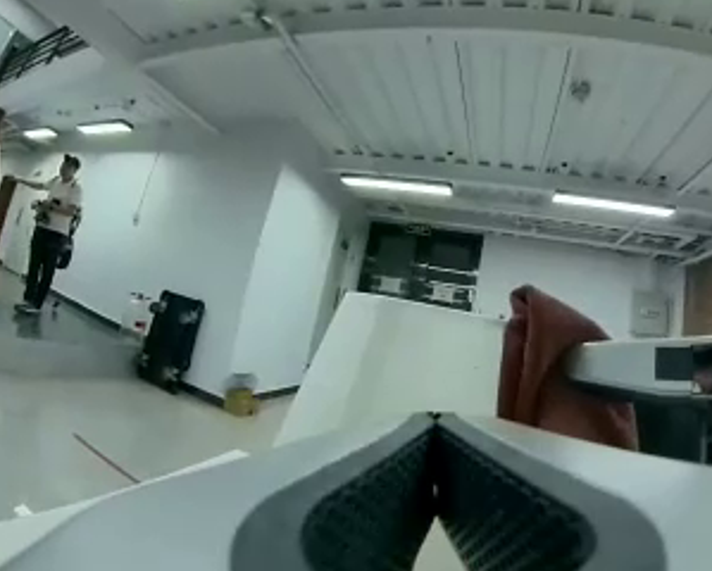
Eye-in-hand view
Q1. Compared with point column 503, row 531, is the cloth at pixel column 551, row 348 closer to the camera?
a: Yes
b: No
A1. b

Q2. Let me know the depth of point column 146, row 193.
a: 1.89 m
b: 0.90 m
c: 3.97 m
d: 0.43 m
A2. c

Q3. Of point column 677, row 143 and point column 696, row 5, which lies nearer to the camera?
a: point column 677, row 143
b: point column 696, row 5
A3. b

